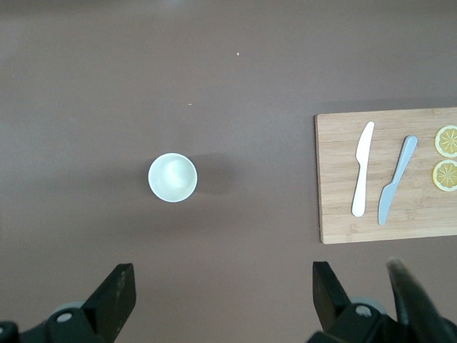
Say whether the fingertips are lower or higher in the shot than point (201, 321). higher
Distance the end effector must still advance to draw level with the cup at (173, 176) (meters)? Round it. roughly 0.39 meters
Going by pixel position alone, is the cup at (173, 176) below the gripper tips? no
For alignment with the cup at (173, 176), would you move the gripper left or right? left
